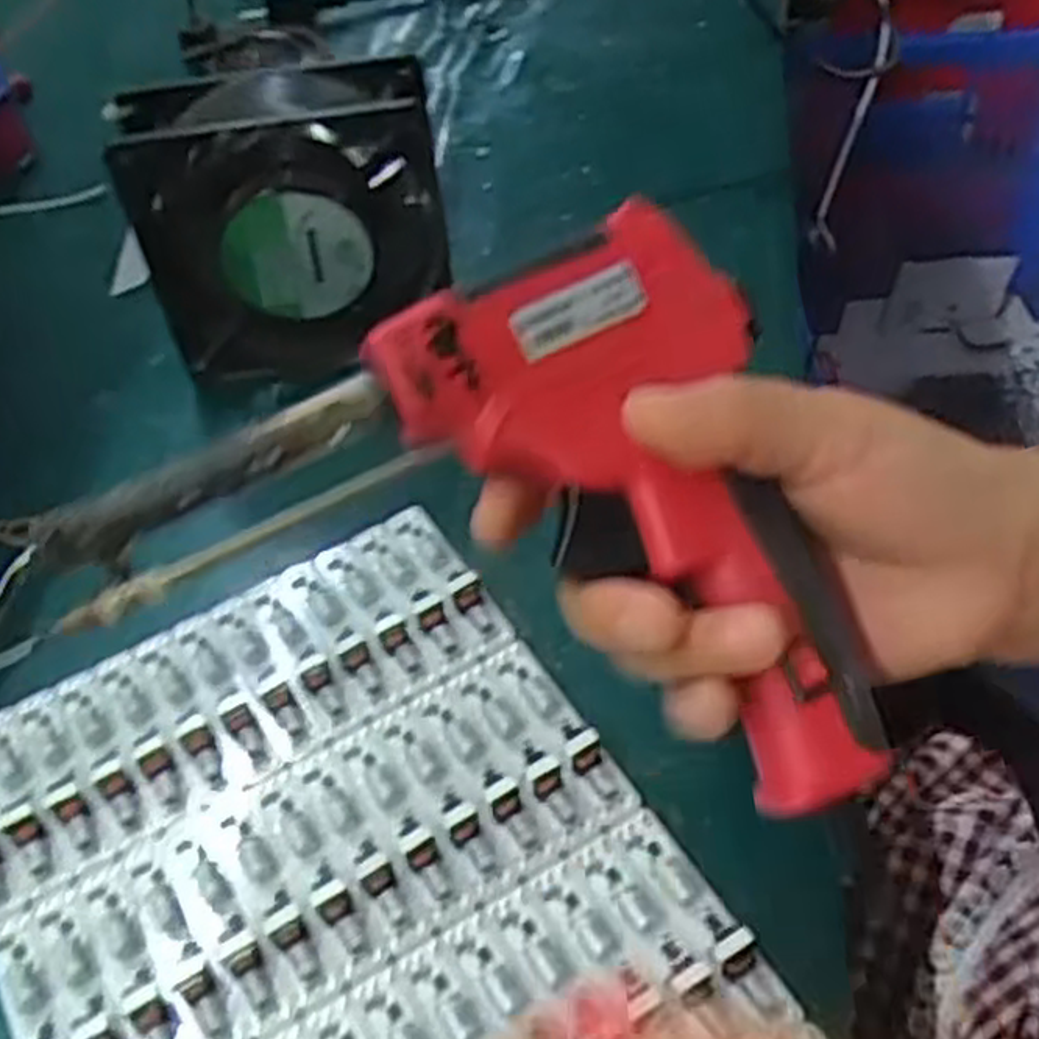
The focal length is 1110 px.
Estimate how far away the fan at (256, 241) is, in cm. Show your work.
Edges: (117, 197), (442, 197)
True size ~ 13.3 cm
Apparent size = 442 - 117 = 325 px
Depth = focal length * true size / apparent size = 1110 * 13.3 / 325 = 45.4 cm
